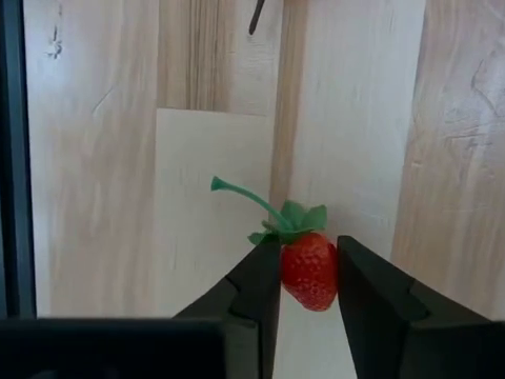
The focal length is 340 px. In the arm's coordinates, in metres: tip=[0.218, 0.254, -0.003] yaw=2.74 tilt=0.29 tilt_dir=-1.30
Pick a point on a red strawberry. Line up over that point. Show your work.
Red strawberry: at (308, 270)
Spot straight below the gripper: (310, 249)
Error right in the picture ≈ 0.000 m
Error up in the picture ≈ -0.003 m
Picture right, in the arm's axes = (cos(yaw), sin(yaw)) = (cos(2.74), sin(2.74)) = (-0.920, 0.391)
Picture up, in the arm's axes = (-sin(yaw), cos(yaw)) = (-0.391, -0.920)
Move = error right × picture right + error up × picture up = 0.000 × (-0.920, 0.391) + (-0.003) × (-0.391, -0.920) = (0.001, 0.003) m
New position = tip + move = (0.218, 0.254) + (0.001, 0.003) = (0.219, 0.257) m
Length of the move = √(0.001² + 0.003²) = 0.003 m
Lined up already (within 0.02 m)? 0.003 < 0.02, so yes
